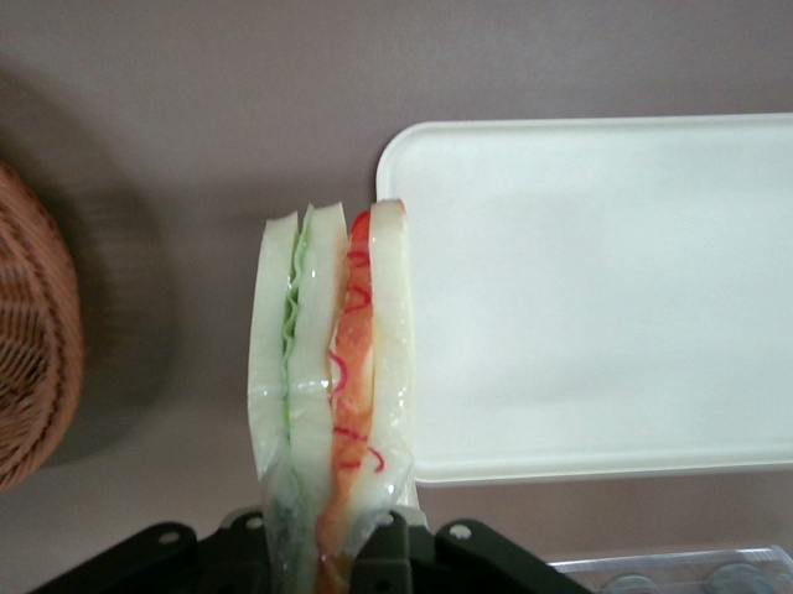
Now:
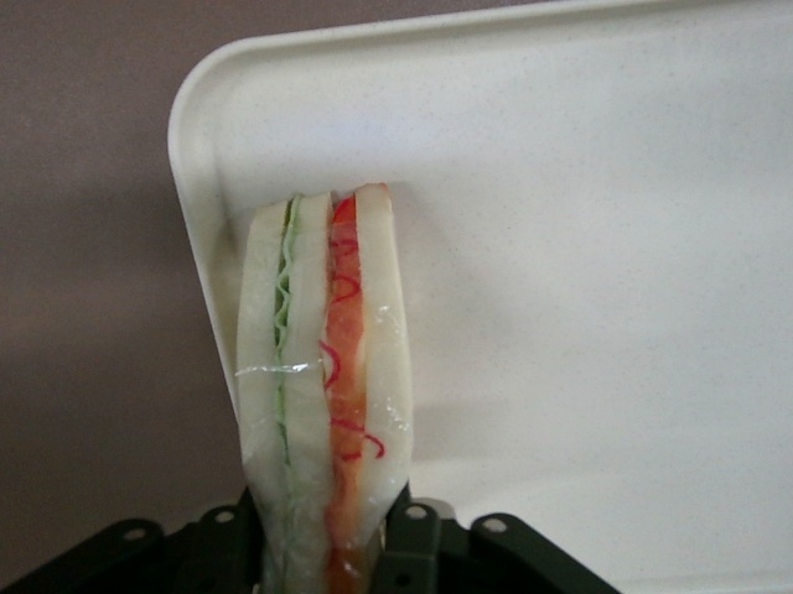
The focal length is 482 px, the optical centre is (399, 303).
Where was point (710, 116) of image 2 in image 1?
[657, 180]
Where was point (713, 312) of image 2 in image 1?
[653, 286]
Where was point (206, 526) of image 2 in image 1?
on the gripper
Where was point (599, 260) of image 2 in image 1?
[594, 253]
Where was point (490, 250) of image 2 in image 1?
[535, 243]
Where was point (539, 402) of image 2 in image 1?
[553, 334]
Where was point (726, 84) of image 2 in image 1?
[666, 165]
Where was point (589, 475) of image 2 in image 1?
[577, 381]
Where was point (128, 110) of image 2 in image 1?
[346, 150]
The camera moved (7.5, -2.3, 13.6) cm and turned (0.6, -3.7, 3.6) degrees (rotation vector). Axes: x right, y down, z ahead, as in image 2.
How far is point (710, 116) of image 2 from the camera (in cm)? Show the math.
In image 1: (657, 180)
Lens distortion: small
With the camera's turn undone = (657, 180) rotated by (-0.6, 3.7, -3.6) degrees = (689, 163)
Parallax in y = 163 - 116 = 47 px
Pixels from centre = 163 - 303 = -140 px
Depth = (focal length * move down - pixels from centre * move ahead) / parallax = (482 * (-2.3) - (-140) * 13.6) / 47 = (-1108.6 - (-1904)) / 47 = 795.4 / 47 = 16.9 cm
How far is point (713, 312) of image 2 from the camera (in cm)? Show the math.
In image 1: (653, 286)
Lens distortion: small
With the camera's turn undone = (653, 286) rotated by (-0.6, 3.7, -3.6) degrees = (693, 273)
Parallax in y = 273 - 312 = -39 px
Pixels from centre = 273 - 303 = -30 px
Depth = (focal length * move down - pixels from centre * move ahead) / parallax = (482 * (-2.3) - (-30) * 13.6) / (-39) = (-1108.6 - (-408)) / (-39) = -700.6 / (-39) = 18.0 cm
